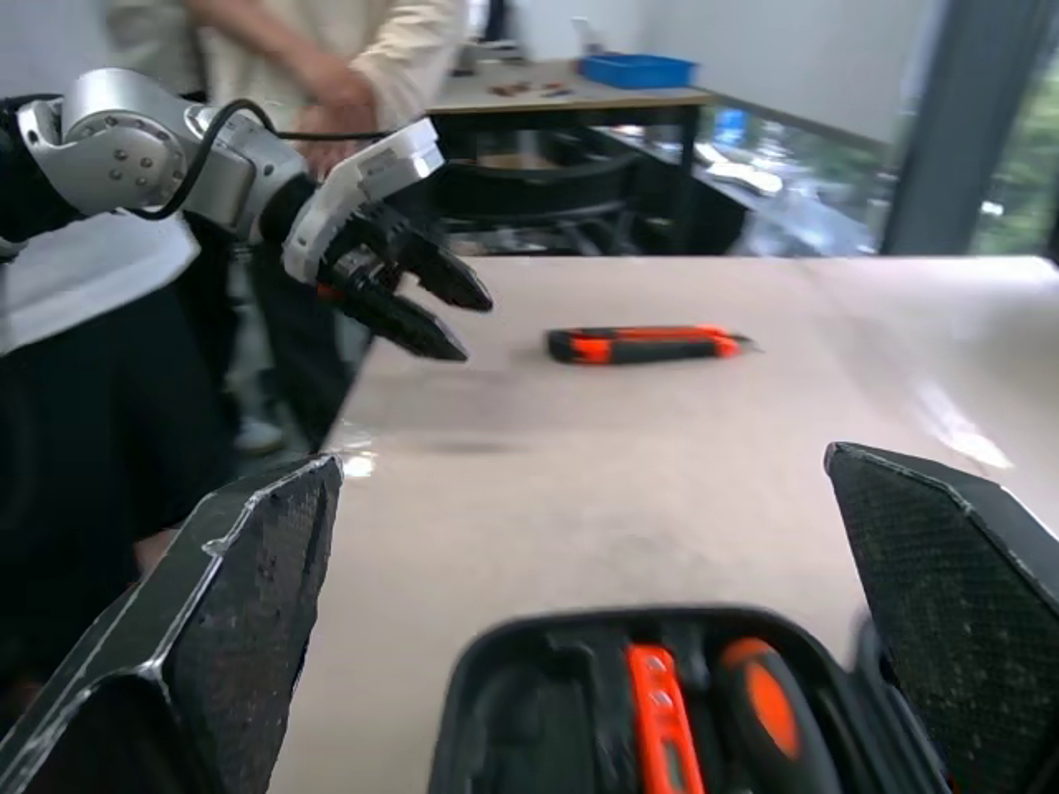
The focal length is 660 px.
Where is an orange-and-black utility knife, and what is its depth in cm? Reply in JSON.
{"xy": [634, 343], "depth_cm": 45.3}
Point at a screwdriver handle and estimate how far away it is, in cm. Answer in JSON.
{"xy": [781, 743], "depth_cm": 20.7}
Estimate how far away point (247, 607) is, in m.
0.07
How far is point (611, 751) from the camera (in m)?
0.21
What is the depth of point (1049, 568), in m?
0.06
